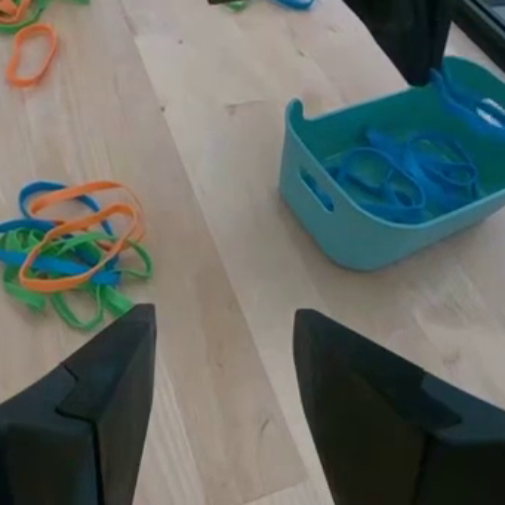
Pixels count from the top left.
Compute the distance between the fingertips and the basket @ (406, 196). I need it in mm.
237
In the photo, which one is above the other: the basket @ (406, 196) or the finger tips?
the basket @ (406, 196)
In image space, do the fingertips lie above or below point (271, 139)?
below
